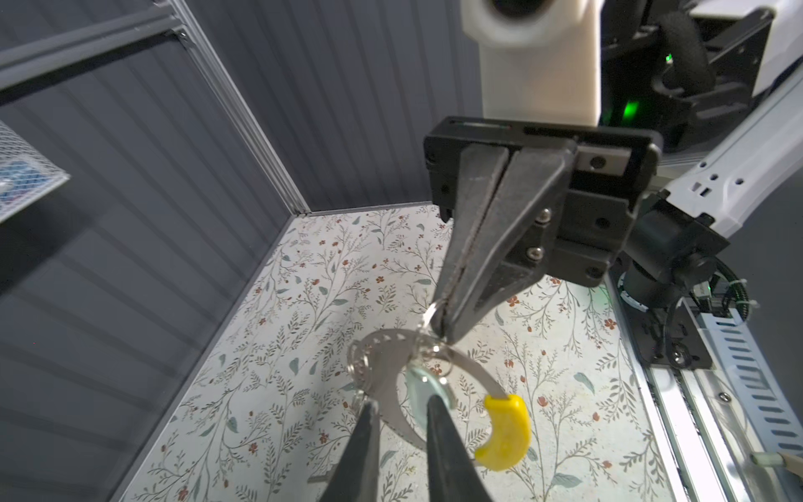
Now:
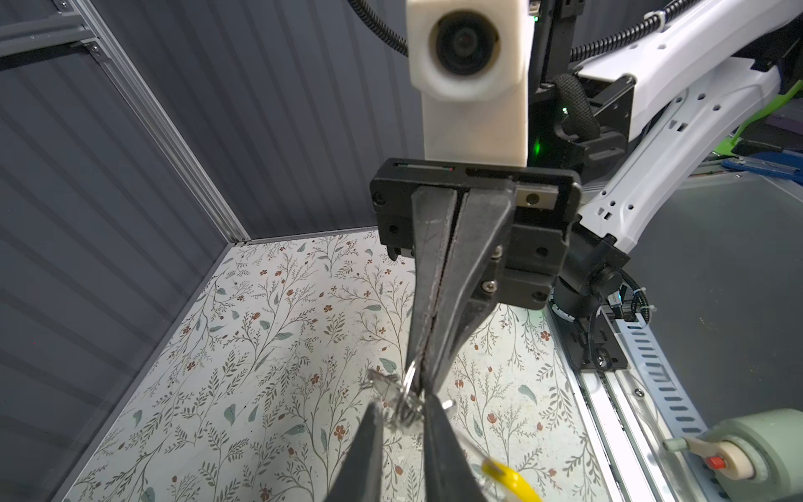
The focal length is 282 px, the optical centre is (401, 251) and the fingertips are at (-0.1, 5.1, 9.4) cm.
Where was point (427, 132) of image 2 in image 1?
[484, 88]
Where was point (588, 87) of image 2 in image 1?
[704, 28]
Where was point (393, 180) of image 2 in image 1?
[446, 137]
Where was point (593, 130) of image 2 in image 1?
[705, 81]
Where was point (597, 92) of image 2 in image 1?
[716, 33]
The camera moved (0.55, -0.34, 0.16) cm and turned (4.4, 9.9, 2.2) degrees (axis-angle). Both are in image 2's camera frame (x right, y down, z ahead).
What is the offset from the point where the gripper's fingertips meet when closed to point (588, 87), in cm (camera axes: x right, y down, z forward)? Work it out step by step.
Match in image 1: (704, 28)
Lens distortion: small
With the camera's turn undone = (704, 28) rotated by (-4.4, -9.9, -2.2) degrees = (597, 80)
Shift in x = 597 − 588 = 9 px, too small to triangulate
Estimated depth ≈ 22.1 cm
Right of the camera ≈ 14.6 cm
Down from the camera ≈ -12.0 cm
Offset = (right, down, depth) − fingertips = (14.6, -12.0, 22.1) − (-0.1, 5.1, 9.4) = (14.7, -17.1, 12.7) cm
Between the fingers? no
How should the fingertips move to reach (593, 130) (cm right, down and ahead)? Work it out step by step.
Match in image 1: (705, 81)
Lens distortion: small
With the camera's turn undone = (705, 81) rotated by (-4.4, -9.9, -2.2) degrees = (602, 122)
Shift in x = 602 − 593 = 9 px, too small to triangulate
Estimated depth ≈ 19.6 cm
Right of the camera ≈ 13.3 cm
Down from the camera ≈ -7.8 cm
Offset = (right, down, depth) − fingertips = (13.3, -7.8, 19.6) − (-0.1, 5.1, 9.4) = (13.4, -12.9, 10.2) cm
Between the fingers? no
